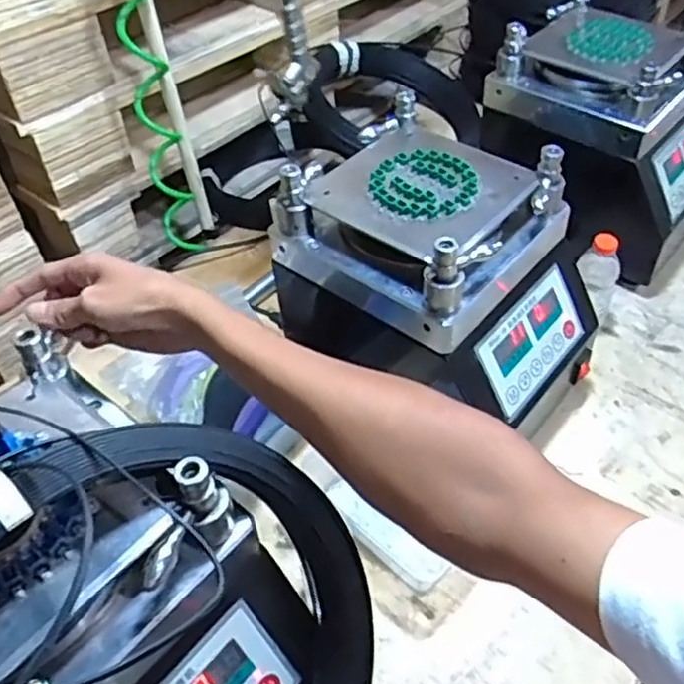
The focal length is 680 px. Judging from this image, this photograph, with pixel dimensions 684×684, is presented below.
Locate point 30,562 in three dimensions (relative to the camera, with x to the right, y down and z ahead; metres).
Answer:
(-0.175, 0.123, 0.403)

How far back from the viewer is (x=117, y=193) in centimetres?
97.5

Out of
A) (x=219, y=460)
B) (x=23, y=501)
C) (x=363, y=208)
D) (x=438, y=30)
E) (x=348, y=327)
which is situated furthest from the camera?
(x=438, y=30)

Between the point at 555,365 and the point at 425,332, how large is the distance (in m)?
0.176

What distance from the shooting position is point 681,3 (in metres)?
2.313

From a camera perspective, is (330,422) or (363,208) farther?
(363,208)

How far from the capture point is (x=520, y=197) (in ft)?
2.038

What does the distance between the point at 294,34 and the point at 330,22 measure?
46.4 centimetres

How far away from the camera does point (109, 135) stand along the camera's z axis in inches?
36.23

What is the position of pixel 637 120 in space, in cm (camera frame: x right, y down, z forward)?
(34.3, -25.6, 75.2)

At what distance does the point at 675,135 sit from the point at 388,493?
67.1 centimetres

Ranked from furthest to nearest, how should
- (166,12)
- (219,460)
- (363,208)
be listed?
(166,12)
(363,208)
(219,460)

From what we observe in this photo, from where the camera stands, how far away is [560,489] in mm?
348

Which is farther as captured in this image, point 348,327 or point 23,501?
point 348,327

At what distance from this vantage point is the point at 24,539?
0.411 m

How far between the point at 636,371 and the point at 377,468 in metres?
0.545

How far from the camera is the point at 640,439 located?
749mm

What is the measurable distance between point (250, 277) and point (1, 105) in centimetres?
37.4

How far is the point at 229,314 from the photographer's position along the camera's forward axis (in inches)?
18.31

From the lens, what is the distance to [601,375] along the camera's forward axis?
0.821m

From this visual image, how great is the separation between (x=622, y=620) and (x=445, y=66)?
4.080ft

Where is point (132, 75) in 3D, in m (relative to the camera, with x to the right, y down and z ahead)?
(-0.284, -0.365, 0.928)

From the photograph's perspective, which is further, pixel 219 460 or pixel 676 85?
pixel 676 85
